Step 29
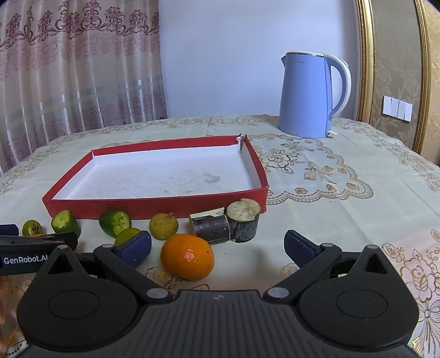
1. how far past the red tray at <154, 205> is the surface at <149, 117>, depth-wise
1.07 m
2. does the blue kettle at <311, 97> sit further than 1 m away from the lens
no
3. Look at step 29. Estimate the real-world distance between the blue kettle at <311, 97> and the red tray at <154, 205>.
0.45 m
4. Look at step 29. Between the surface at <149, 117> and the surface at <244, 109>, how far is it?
0.63 m
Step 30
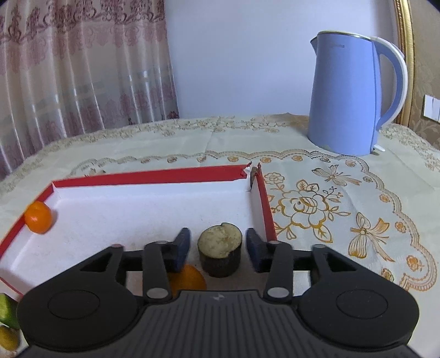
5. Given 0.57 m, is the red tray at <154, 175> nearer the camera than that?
yes
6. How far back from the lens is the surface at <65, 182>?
0.25 m
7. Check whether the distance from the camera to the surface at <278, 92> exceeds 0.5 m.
yes
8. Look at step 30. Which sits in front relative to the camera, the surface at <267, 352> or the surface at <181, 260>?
the surface at <267, 352>
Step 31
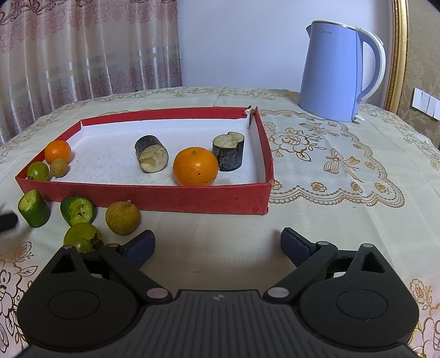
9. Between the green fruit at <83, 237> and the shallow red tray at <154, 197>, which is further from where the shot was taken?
the shallow red tray
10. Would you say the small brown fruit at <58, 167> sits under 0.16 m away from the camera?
no
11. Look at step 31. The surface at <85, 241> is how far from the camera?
0.12 m
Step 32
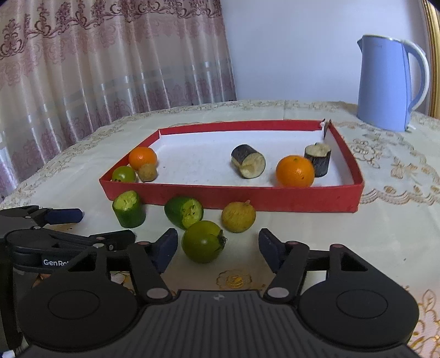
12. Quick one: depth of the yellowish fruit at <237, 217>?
0.17 m
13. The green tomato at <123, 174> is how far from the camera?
0.26 m
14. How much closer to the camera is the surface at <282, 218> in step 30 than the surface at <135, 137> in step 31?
0.09 m
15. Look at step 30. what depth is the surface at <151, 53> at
1.01 m
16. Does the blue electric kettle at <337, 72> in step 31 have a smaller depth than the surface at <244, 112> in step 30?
yes
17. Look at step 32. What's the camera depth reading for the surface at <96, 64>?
0.74 m
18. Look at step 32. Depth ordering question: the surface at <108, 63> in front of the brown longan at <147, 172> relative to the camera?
no
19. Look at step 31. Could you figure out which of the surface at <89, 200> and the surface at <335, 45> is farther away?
the surface at <335, 45>
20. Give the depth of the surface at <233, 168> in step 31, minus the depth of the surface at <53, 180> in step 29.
-0.11 m
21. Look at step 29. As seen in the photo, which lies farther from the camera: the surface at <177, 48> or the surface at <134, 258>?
the surface at <177, 48>
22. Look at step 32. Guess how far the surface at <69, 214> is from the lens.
0.21 m
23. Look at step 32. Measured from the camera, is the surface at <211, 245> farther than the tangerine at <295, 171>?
no
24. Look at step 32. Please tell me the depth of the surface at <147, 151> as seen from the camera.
0.30 m
